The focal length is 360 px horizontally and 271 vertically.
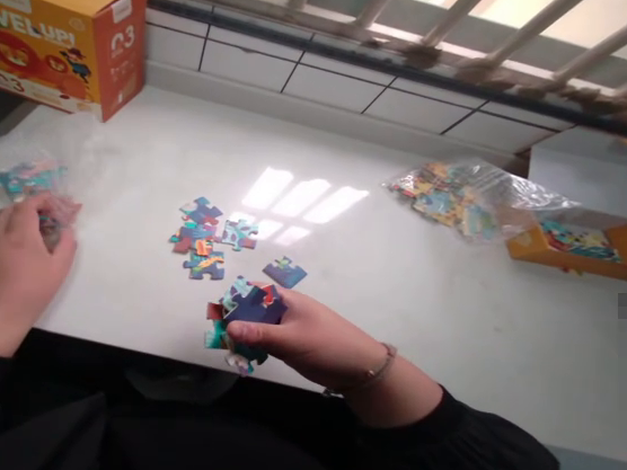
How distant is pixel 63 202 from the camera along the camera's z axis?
0.346 meters

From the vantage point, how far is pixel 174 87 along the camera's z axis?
54.1 centimetres

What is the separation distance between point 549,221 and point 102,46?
73.8 centimetres

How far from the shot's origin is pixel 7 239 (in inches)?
11.42

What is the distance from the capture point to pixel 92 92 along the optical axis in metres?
0.405

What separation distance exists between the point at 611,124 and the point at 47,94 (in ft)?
2.796

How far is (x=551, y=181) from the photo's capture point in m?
0.669

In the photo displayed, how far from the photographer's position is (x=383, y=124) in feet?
2.125

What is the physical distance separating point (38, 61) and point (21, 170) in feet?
0.631

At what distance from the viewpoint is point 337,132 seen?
64.9cm

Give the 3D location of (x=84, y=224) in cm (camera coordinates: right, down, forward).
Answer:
(-27.7, -1.3, 39.5)

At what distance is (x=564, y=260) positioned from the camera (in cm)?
67.8

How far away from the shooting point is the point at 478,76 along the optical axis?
21.25 inches

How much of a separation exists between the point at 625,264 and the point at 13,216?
85.5cm

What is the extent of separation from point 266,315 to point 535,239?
47.0 centimetres

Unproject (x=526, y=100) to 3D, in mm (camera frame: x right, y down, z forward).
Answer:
(308, -270, 590)

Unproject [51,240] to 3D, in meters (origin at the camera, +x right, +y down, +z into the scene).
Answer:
(-0.301, 0.014, 0.370)
